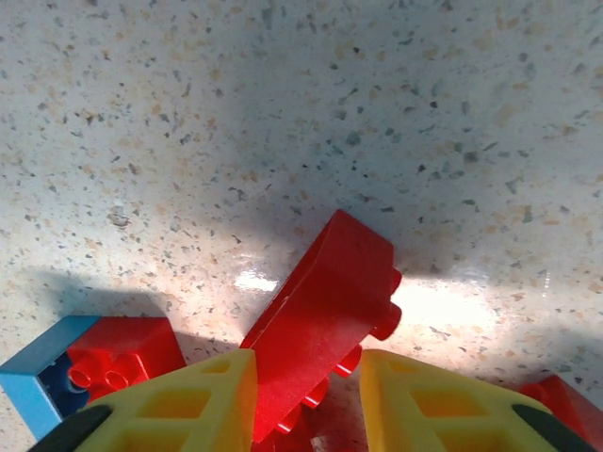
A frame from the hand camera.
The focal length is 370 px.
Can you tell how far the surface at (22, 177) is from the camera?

5.0 inches

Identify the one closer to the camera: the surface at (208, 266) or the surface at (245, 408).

the surface at (245, 408)

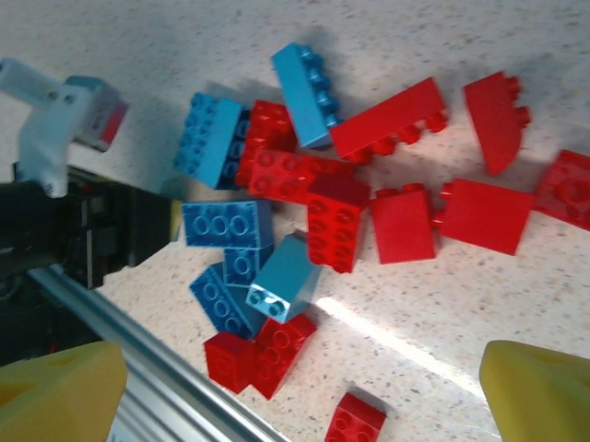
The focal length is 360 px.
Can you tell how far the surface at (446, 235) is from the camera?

7.5 inches

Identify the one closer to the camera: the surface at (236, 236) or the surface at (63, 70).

the surface at (236, 236)

